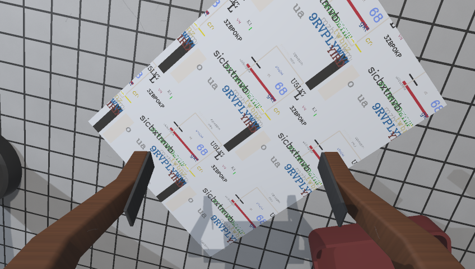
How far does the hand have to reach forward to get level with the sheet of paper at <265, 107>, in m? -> 0.139 metres
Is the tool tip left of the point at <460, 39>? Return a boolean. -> true
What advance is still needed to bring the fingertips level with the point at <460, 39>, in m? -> 0.148 metres
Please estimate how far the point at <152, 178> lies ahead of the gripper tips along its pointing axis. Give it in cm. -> 11.9 centimetres
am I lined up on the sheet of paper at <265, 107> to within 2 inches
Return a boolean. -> false
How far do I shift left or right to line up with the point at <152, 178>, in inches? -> left 3.8 inches
